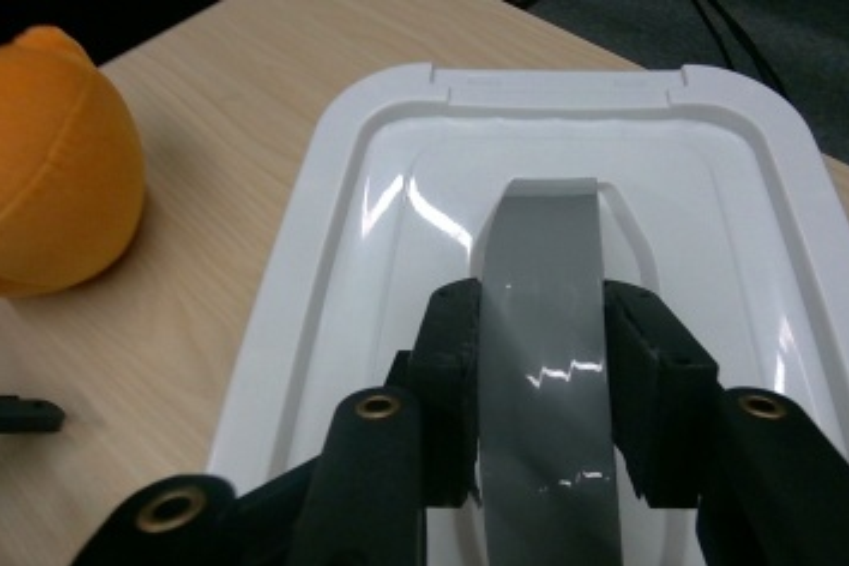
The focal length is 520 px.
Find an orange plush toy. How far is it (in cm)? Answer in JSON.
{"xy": [53, 181], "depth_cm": 24.4}
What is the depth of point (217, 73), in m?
0.400
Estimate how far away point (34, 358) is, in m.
0.283
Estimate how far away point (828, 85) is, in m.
1.313
